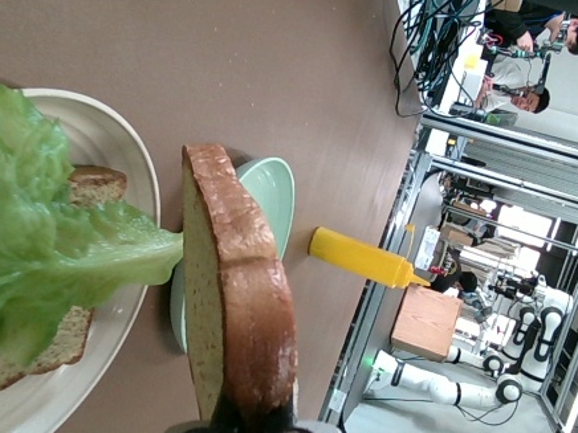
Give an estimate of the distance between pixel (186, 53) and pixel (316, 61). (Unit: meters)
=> Pixel (186, 53) and pixel (316, 61) are 0.247 m apart.
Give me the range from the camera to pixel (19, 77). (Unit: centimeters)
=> Looking through the camera, pixel (19, 77) is about 22.9 cm away.
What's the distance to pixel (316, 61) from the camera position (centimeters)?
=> The distance between the lens and pixel (316, 61) is 55.5 cm.
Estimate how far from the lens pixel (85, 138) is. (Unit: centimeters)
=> From the viewpoint of this photo, pixel (85, 138) is 25.9 cm away.
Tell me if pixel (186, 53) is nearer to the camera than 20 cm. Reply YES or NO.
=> NO
